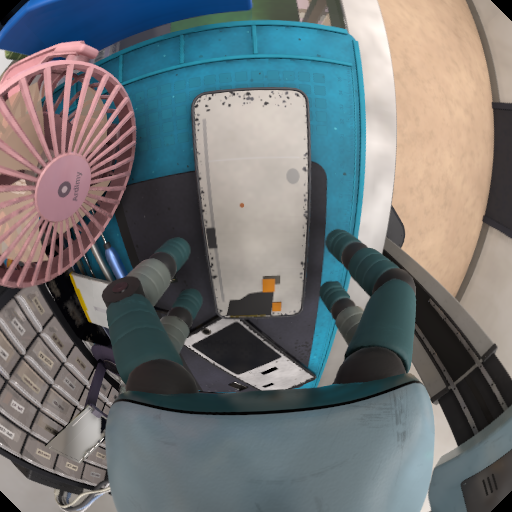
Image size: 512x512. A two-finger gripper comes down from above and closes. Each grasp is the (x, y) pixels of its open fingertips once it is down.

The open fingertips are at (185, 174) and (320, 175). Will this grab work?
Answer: Yes

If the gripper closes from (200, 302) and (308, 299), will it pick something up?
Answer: No

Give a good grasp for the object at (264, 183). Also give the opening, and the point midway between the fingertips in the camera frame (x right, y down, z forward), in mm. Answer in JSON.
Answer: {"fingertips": [[186, 220], [323, 213]], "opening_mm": 90, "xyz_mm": [0, -26, 131]}

